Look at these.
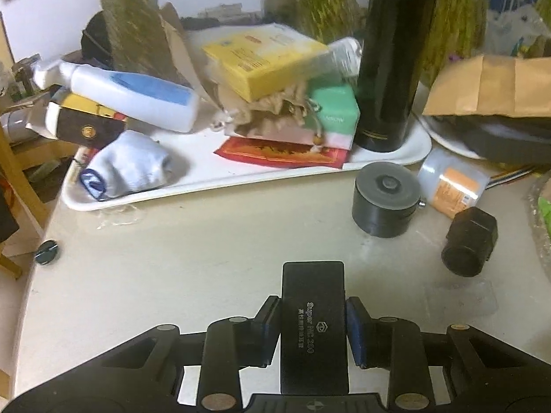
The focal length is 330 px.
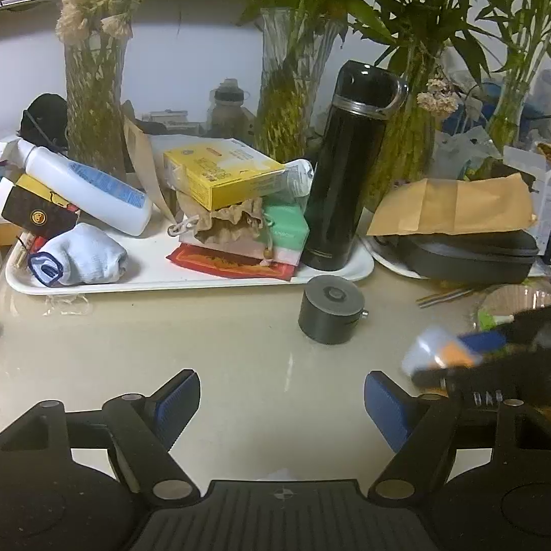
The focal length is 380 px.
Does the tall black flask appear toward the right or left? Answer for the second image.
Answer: right
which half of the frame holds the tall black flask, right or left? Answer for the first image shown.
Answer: right
